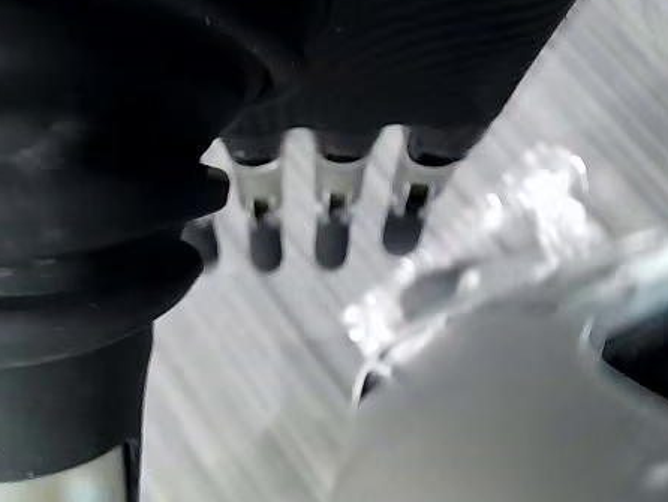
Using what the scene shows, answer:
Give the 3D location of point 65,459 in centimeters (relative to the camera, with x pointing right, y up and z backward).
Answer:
(-4.3, -3.4, -6.5)

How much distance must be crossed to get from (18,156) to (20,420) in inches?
1.54

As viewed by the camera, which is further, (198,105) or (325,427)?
(325,427)

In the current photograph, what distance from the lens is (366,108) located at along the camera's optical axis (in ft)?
0.32

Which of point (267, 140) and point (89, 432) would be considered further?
point (267, 140)

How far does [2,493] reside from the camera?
0.202ft

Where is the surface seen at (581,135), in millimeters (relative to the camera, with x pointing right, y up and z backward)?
(266, 122, -560)

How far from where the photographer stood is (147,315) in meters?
0.06

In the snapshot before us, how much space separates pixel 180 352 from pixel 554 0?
66.7 centimetres

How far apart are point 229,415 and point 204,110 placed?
2.131 feet

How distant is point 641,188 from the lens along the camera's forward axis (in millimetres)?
549

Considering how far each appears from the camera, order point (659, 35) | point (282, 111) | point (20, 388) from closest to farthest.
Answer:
point (20, 388) < point (282, 111) < point (659, 35)

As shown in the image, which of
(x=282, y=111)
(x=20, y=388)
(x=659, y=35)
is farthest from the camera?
(x=659, y=35)

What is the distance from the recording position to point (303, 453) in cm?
61.5

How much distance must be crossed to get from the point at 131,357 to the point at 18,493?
0.03m

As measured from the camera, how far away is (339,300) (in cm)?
60.9

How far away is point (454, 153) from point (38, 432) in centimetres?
12.1

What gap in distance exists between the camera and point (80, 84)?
0.04 meters

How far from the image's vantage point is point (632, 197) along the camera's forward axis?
0.55 metres

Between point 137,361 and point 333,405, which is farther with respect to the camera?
point 333,405

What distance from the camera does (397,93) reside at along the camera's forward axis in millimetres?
93

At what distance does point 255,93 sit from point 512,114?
0.56 metres

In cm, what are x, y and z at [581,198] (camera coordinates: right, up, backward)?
(27.0, 5.4, -55.9)
